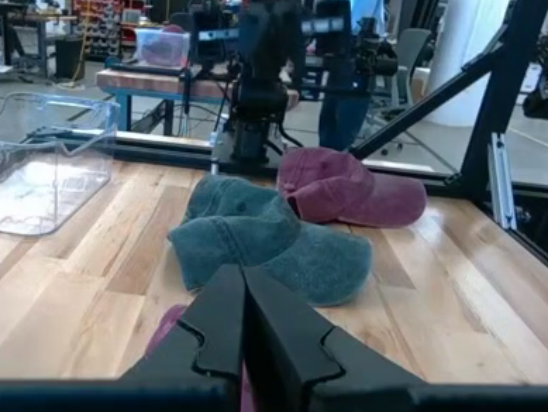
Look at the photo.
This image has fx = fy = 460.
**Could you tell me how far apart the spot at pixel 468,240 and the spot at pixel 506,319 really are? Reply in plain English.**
The spot at pixel 468,240 and the spot at pixel 506,319 are 0.18 m apart.

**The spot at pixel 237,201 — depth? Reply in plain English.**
The distance from the camera to the spot at pixel 237,201 is 0.52 m.

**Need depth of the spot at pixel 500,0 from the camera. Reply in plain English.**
The spot at pixel 500,0 has a depth from the camera of 3.93 m.

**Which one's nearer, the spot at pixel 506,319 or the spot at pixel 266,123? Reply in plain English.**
For the spot at pixel 506,319 versus the spot at pixel 266,123, closer to the camera is the spot at pixel 506,319.

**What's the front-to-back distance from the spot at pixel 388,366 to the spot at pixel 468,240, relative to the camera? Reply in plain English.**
Measured from the camera, the spot at pixel 468,240 sits behind the spot at pixel 388,366 by 0.57 m.

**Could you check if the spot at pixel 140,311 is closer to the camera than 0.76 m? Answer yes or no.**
yes

